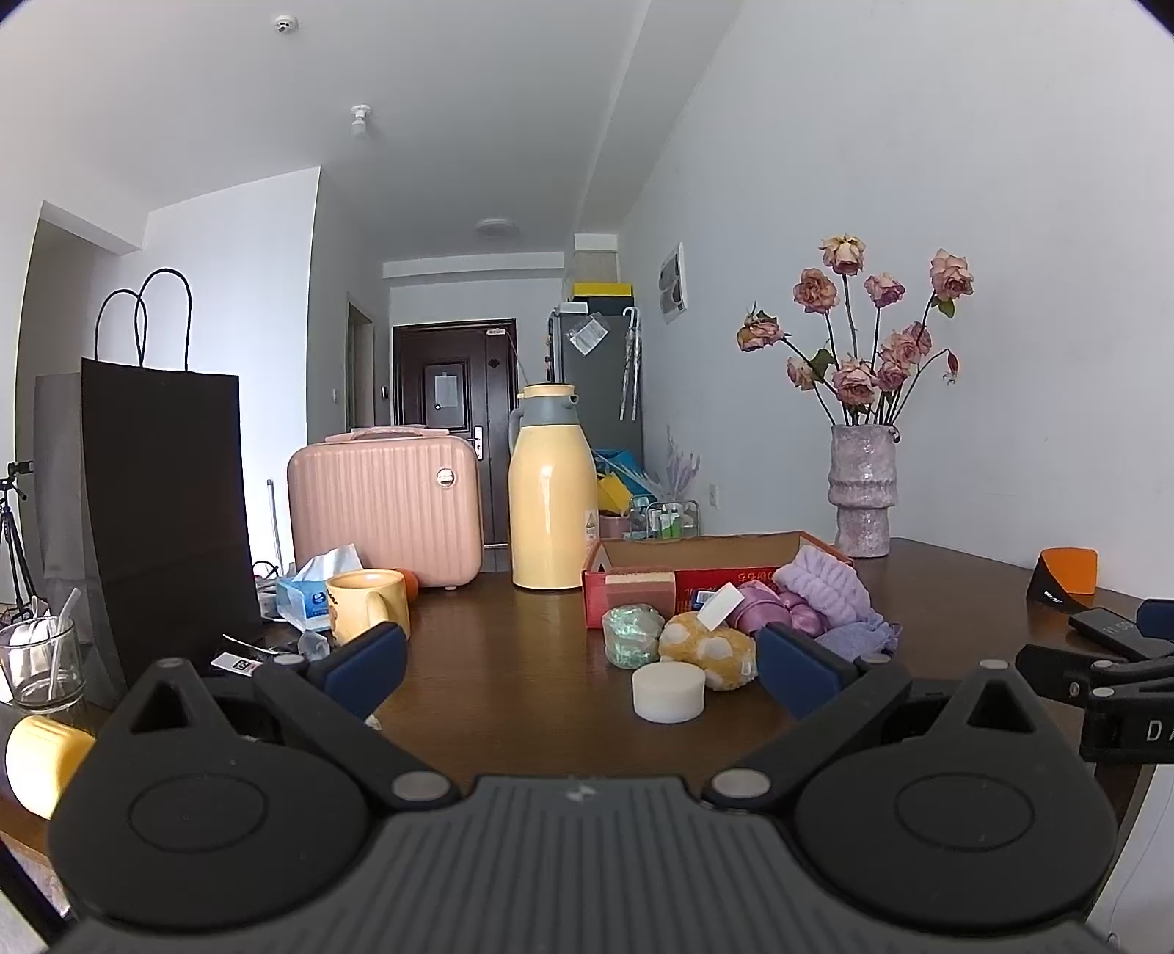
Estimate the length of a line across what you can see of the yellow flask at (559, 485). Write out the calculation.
Real size ≈ 13.6 cm
Opposite edges: (509, 488), (597, 484)
Apparent size = √((597 - 509)² + (488 - 484)²) = 88 px
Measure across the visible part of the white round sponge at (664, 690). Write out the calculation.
Real size ≈ 5.9 cm
Opposite edges: (631, 687), (705, 694)
Apparent size = √((705 - 631)² + (694 - 687)²) = 74 px
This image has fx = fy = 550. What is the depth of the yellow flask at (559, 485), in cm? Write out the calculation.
Depth = focal length × real size / apparent size = 550 × 13.6 / 88 = 85.0 cm
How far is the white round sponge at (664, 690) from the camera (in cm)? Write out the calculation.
Depth = focal length × real size / apparent size = 550 × 5.9 / 74 = 43.9 cm
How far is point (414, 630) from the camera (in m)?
0.643
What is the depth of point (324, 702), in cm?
7.5
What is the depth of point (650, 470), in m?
3.390
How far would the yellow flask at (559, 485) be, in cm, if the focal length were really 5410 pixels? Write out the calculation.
Depth = focal length × real size / apparent size = 5410 × 13.6 / 88 = 836.1 cm
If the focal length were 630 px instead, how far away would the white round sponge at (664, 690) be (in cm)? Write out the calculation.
Depth = focal length × real size / apparent size = 630 × 5.9 / 74 = 50.2 cm
